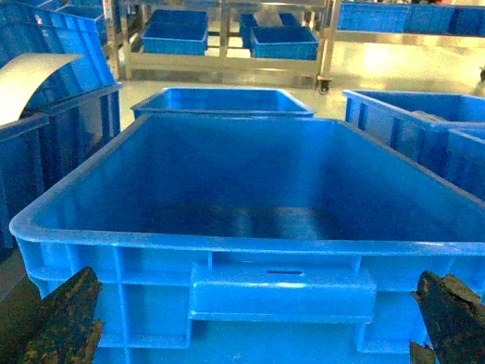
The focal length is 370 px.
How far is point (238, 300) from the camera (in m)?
0.202
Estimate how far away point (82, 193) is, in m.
0.296
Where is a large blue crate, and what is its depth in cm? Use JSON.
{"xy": [266, 103], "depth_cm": 100.2}
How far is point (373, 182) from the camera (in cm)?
44.0
